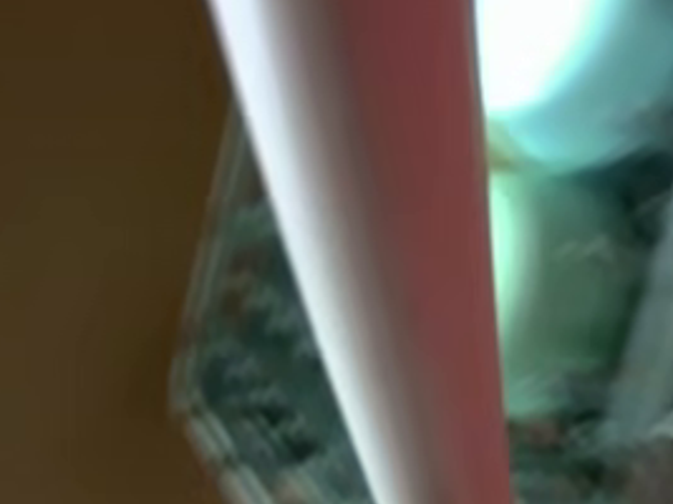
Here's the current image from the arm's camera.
**Question:** please estimate depth for the spot at (525, 275)
Use millimeters. Just the number.
**Answer:** 319

**Question:** The spot at (137, 354) and the spot at (180, 190): distance in millimeters? Just the number.
**Answer:** 156

**Question:** What is the depth value of the spot at (127, 84) in millimeters? Just the number.
**Answer:** 780

**Question:** In terms of distance to the camera, which is greater: the spot at (172, 429) or the spot at (525, 336)?
**Answer:** spot at (172, 429)

